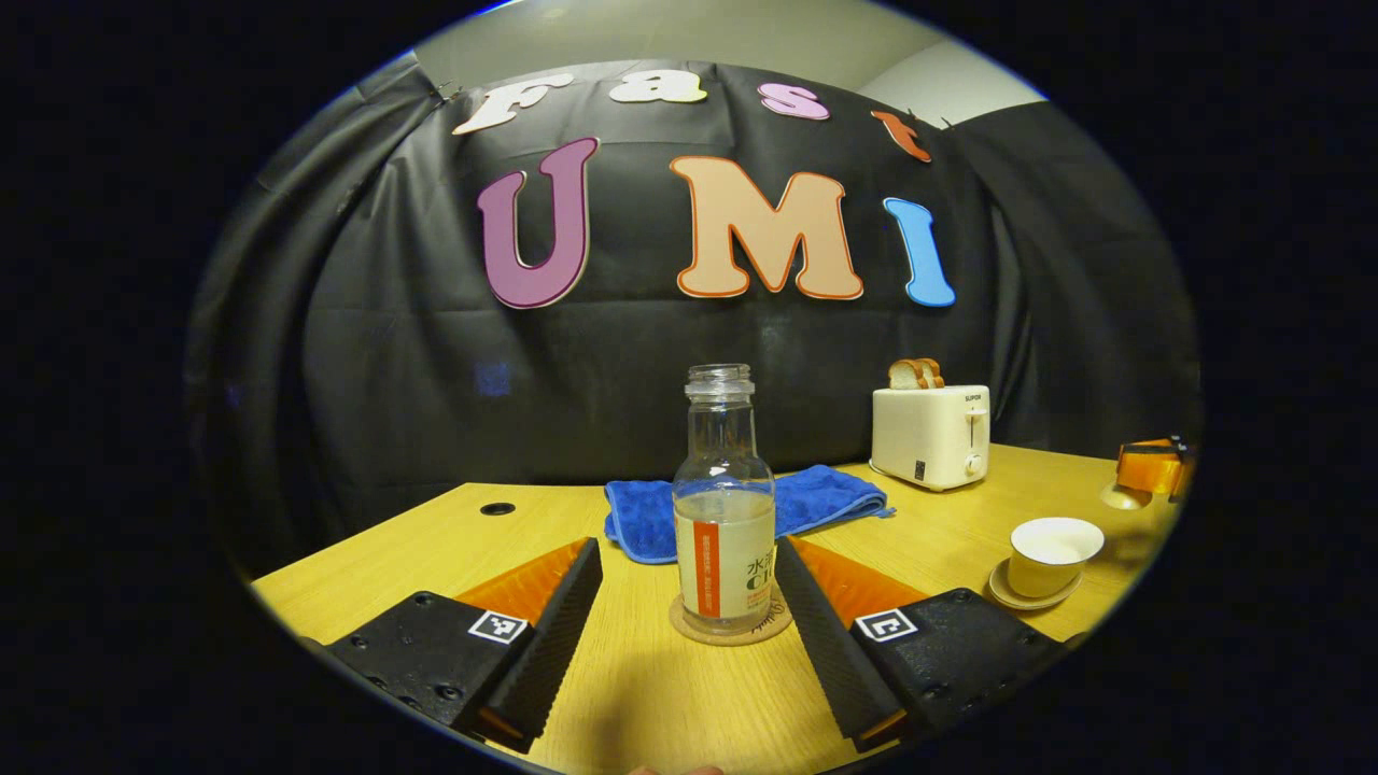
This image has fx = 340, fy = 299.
will need to grip the bottle at pixel (725, 480), how wide is it
Give it in m. roughly 0.051 meters
Check which of the towel at pixel (825, 496) and the round cork coaster at pixel (777, 620) is farther from the camera. The towel is the more distant one.
Say how far the round cork coaster at pixel (777, 620) is from the towel at pixel (825, 496). Give it in m. roughly 0.202 meters
